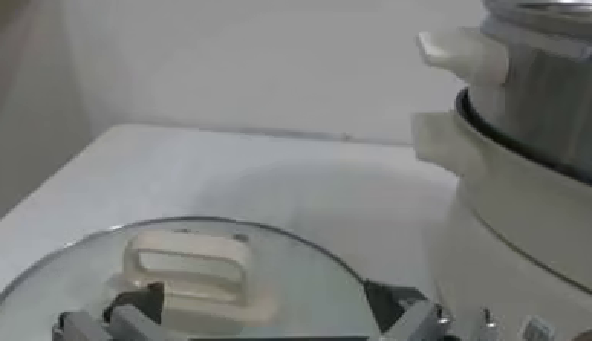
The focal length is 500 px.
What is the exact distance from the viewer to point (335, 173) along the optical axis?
596mm

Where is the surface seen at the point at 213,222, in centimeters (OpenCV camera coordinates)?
(-7.8, 4.9, 46.6)

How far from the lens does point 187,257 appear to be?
1.083 ft

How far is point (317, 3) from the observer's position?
636mm

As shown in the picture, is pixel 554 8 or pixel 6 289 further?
pixel 554 8

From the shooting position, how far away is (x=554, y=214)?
0.274 metres

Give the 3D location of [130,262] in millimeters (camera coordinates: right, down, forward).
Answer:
(-108, 60, 319)

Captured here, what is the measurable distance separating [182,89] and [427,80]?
1.069ft

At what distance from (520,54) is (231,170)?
366 mm

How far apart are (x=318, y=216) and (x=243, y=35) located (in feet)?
0.936

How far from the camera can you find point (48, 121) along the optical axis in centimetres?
72.1

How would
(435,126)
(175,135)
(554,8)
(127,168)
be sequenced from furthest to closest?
(175,135)
(127,168)
(554,8)
(435,126)

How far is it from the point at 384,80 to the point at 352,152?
0.337ft

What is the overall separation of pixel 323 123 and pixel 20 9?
1.476 feet

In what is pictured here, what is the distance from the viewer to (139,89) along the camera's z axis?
69.5cm

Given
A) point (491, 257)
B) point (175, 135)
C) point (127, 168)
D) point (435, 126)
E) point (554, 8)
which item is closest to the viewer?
point (491, 257)

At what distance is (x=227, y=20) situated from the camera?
2.139ft

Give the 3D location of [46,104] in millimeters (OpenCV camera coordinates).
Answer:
(-371, -98, 711)

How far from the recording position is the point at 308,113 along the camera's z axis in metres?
0.692

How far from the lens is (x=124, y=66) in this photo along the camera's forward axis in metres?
0.684

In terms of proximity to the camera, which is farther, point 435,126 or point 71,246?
point 71,246

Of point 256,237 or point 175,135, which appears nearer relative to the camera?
point 256,237

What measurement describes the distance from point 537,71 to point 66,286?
1.130 feet
